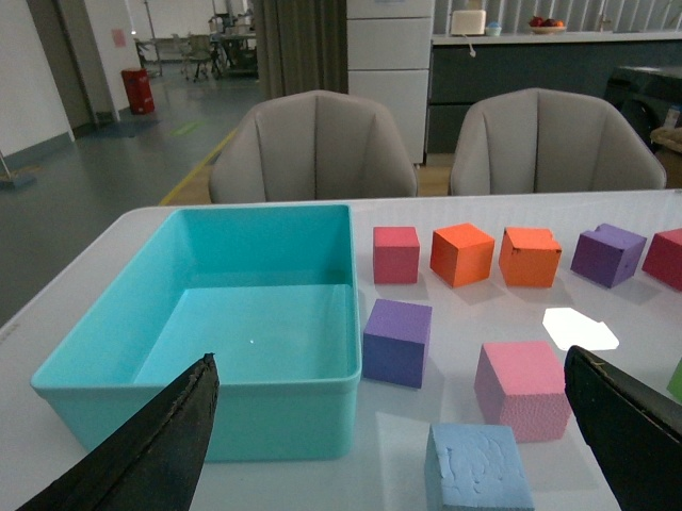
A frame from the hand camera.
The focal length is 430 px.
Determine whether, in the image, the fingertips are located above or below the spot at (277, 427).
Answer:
Above.
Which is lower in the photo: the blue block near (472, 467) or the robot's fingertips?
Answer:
The blue block near (472, 467).
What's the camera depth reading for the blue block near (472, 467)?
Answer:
277 mm.
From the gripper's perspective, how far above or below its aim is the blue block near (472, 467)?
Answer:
Down: 187 mm.
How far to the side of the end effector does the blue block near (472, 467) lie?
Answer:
Right: 78 mm.
